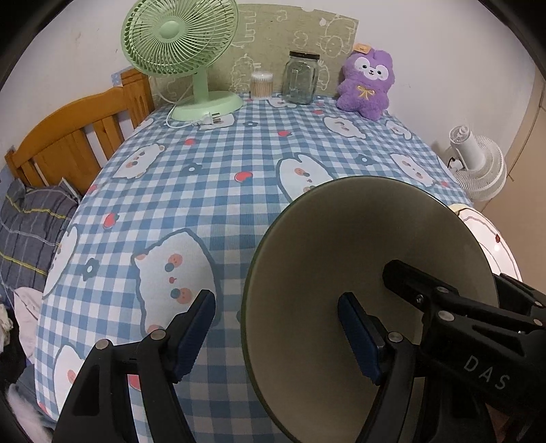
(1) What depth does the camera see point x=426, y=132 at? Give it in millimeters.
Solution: 578
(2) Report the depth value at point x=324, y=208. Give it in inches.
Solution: 3.8
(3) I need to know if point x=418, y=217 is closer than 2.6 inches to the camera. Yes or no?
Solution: no
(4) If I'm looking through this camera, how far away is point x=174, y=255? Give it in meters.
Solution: 0.186
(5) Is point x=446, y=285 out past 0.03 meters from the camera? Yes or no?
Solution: yes
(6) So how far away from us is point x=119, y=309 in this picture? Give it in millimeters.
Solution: 147
